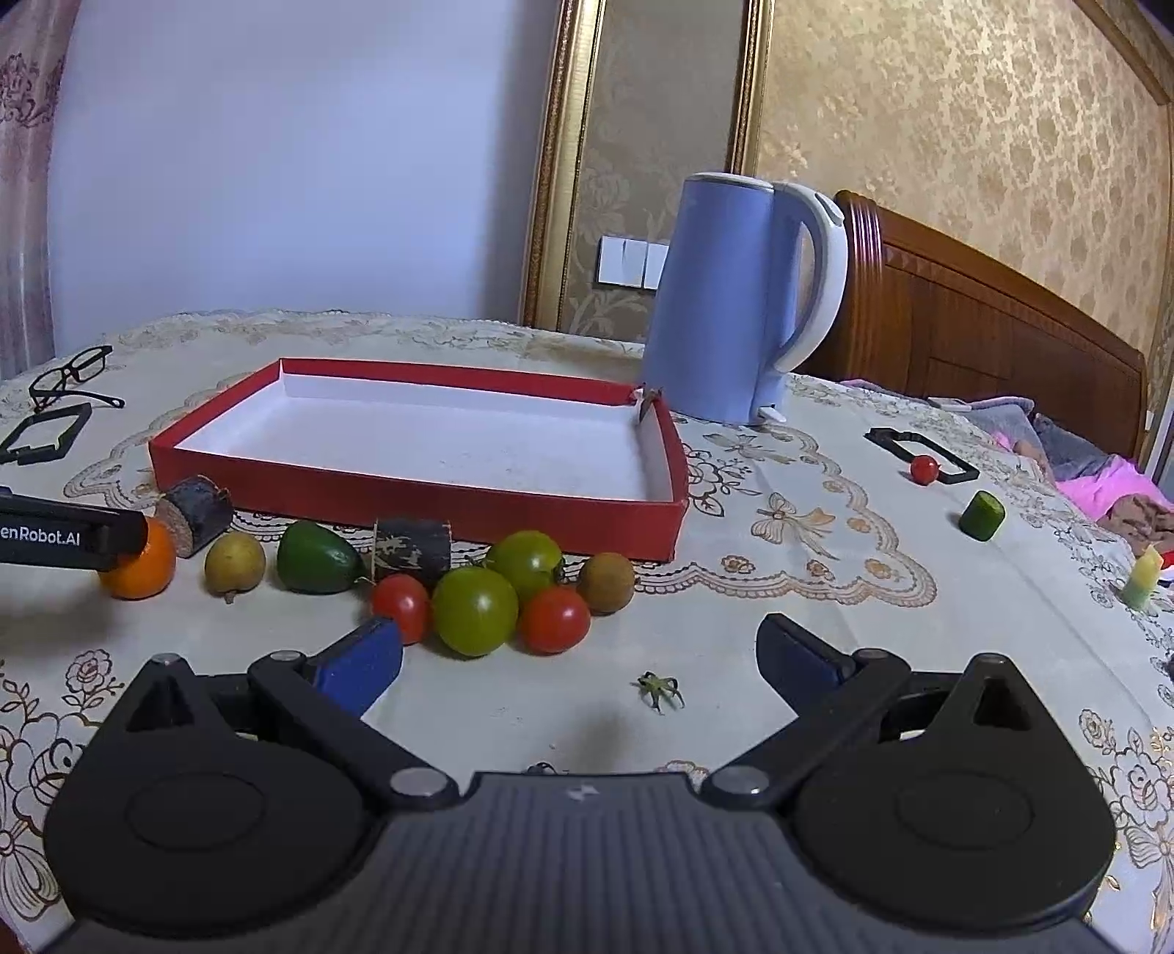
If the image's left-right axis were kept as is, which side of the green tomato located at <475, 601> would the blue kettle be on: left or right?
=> right
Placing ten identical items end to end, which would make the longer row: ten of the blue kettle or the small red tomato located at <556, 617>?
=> the blue kettle
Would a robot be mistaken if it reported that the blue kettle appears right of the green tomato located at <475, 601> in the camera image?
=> no
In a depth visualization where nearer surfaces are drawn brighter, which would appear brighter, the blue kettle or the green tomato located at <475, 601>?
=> the green tomato
